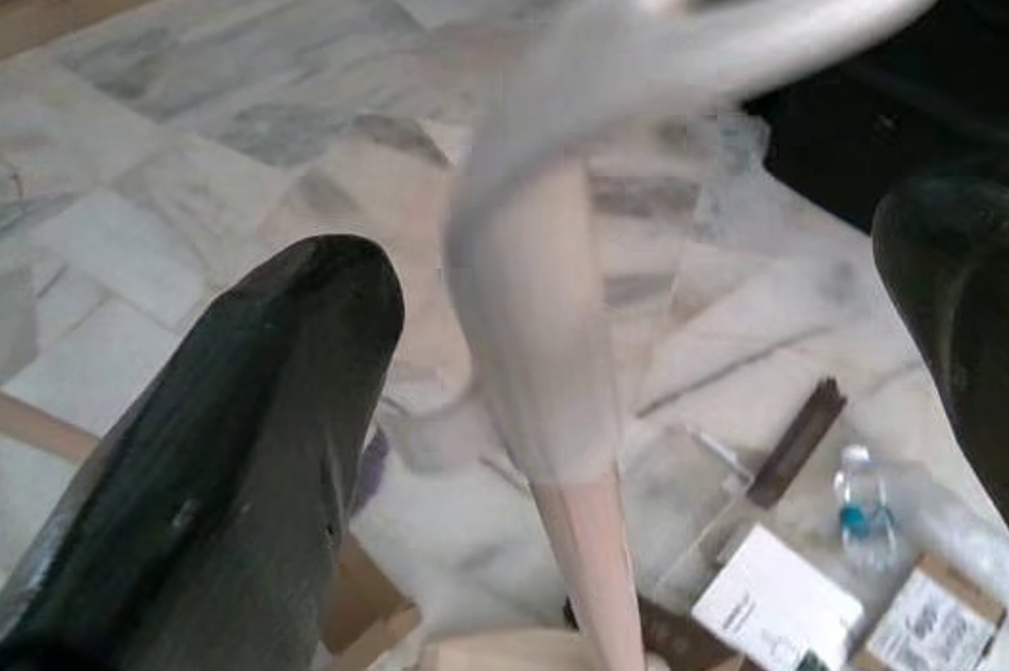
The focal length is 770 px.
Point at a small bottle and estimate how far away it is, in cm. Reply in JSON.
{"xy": [868, 528], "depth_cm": 74.4}
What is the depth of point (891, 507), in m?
0.758
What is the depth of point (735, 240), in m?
1.047
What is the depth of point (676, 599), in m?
0.733
